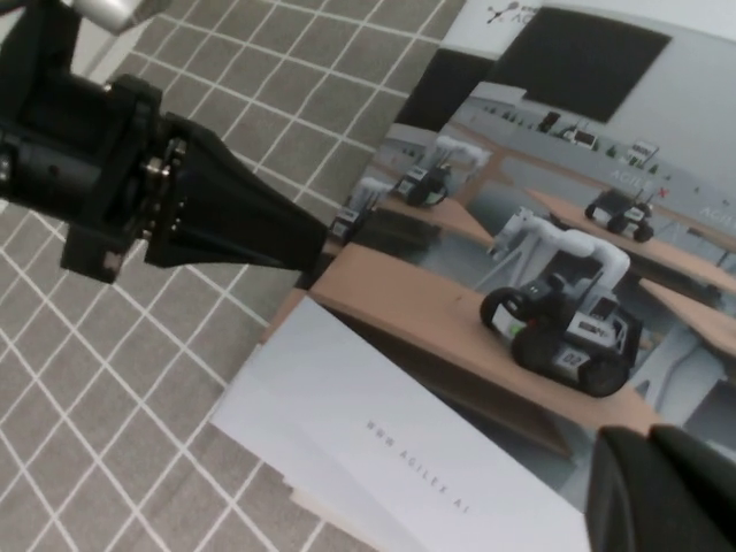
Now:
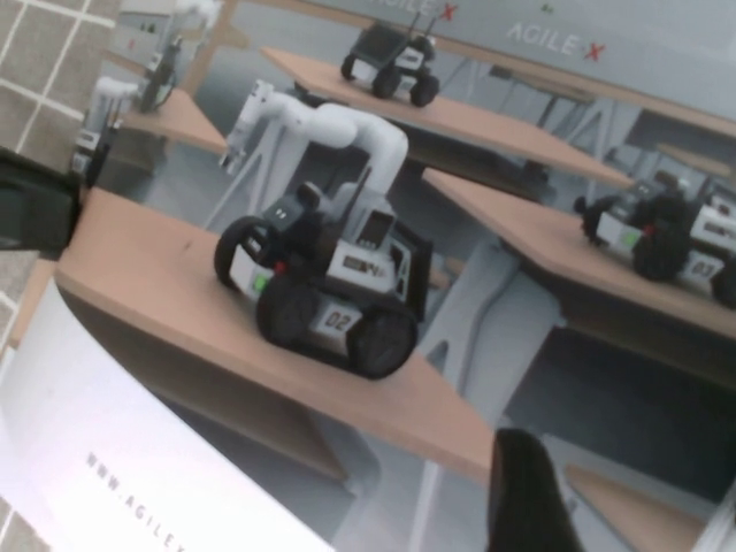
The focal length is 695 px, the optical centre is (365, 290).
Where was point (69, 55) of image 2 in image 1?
[330, 163]
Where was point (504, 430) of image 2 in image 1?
on the gripper
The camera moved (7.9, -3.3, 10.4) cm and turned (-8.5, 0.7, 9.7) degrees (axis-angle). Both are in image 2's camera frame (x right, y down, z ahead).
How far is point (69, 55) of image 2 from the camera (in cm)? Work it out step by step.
Same point in image 1: (330, 163)
Lens distortion: small
With the camera's turn undone = (330, 163) rotated by (8.5, -0.7, -9.7) degrees = (289, 62)
Parallax in x = 289 - 69 = 220 px
Pixels from centre = 289 - 365 = -76 px
Depth = (focal length * move right - pixels from centre * move ahead) / parallax = (695 * 7.9 - (-76) * 10.4) / 220 = (5490.5 - (-790.4)) / 220 = 6280.9 / 220 = 28.5 cm
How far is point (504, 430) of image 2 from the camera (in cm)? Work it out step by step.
Same point in image 1: it moves with the camera, so can't triangulate
Depth by eye ~ 11.5 cm
